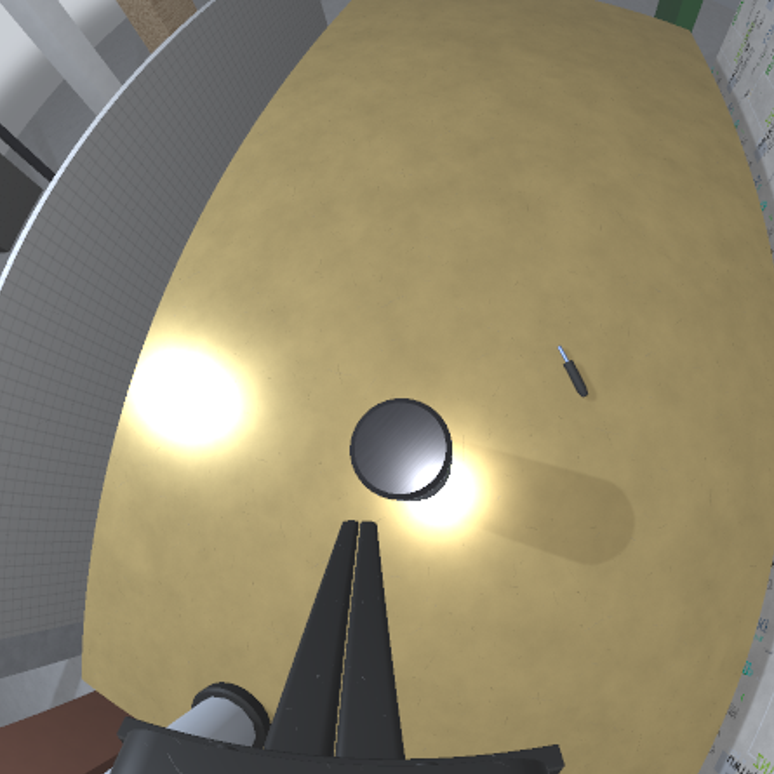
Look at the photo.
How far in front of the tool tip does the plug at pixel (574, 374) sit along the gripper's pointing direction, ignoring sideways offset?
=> 23.0 cm.
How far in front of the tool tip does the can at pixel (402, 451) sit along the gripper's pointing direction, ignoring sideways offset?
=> 11.1 cm.
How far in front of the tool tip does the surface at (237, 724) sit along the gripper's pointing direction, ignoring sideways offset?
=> 7.0 cm.
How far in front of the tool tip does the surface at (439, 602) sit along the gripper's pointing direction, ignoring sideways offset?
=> 15.1 cm.
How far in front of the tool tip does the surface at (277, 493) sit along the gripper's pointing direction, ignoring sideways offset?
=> 22.0 cm.
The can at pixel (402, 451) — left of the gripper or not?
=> No.
